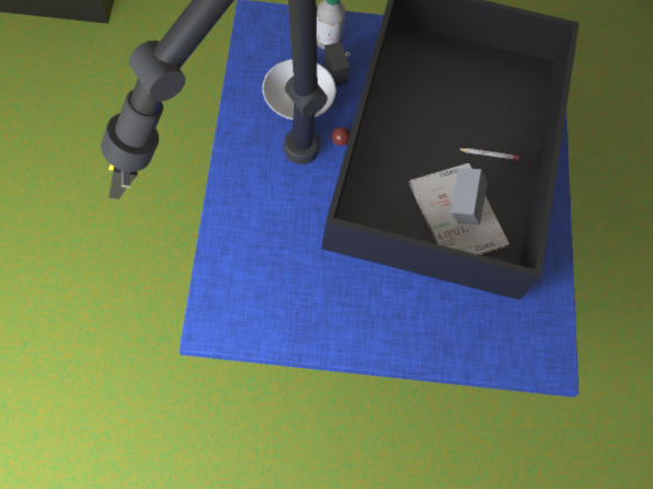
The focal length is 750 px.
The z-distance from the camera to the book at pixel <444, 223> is 152 centimeters.
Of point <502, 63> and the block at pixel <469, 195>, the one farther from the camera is point <502, 63>.
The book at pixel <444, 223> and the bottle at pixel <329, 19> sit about 50 centimeters from each other.
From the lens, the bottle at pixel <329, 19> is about 161 centimeters away.
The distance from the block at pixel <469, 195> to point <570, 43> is 42 centimeters.
